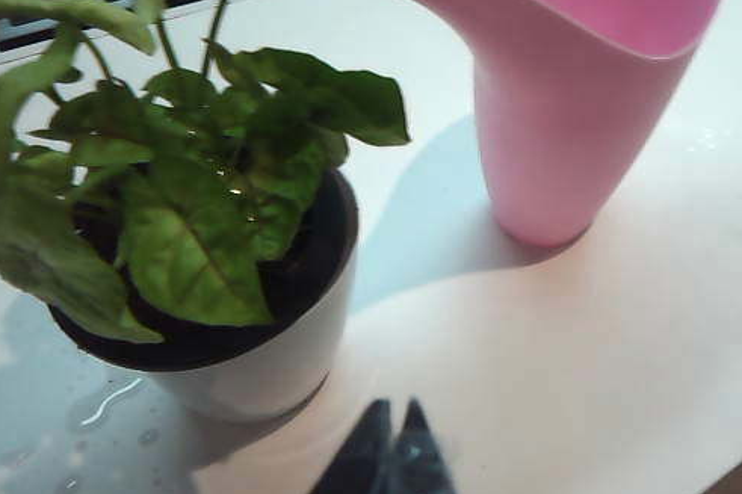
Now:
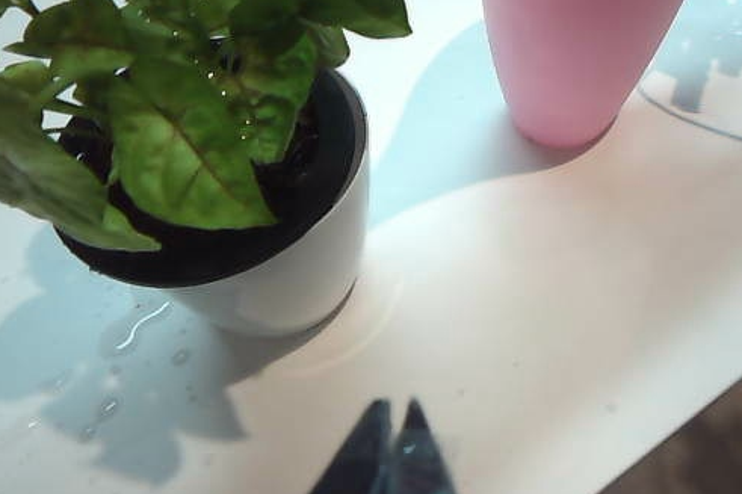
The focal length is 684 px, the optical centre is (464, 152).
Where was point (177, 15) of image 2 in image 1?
[196, 116]
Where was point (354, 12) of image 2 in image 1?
[359, 121]
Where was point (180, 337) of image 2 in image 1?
[149, 416]
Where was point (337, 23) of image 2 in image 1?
[343, 130]
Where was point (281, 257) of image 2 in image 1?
[266, 346]
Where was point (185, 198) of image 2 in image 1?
[188, 293]
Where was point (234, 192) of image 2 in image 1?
[236, 290]
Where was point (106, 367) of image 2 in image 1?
[71, 443]
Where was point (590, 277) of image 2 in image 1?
[562, 377]
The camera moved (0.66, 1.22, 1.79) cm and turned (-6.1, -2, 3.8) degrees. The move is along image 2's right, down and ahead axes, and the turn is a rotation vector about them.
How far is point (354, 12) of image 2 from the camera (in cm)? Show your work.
In image 1: (359, 121)
Lens distortion: small
With the camera's turn undone = (359, 121) rotated by (6.1, 2, -3.8) degrees = (378, 54)
Disparity in y = 54 - 12 = 42 px
Pixels from centre = 54 - 152 = -98 px
Depth = (focal length * move down - pixels from centre * move ahead) / disparity = (684 * 1.22 - (-98) * 1.79) / 42 = (834.48 - (-175.42)) / 42 = 1009.9 / 42 = 24.0 cm
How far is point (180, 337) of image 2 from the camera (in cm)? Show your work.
In image 1: (149, 416)
Lens distortion: small
With the camera's turn undone = (149, 416) rotated by (6.1, 2, -3.8) degrees = (203, 350)
Disparity in x = 203 - 180 = 23 px
Pixels from centre = 203 - 464 = -261 px
Depth = (focal length * move right - pixels from centre * move ahead) / disparity = (684 * 0.66 - (-261) * 1.79) / 23 = (451.44 - (-467.19)) / 23 = 918.63 / 23 = 39.9 cm
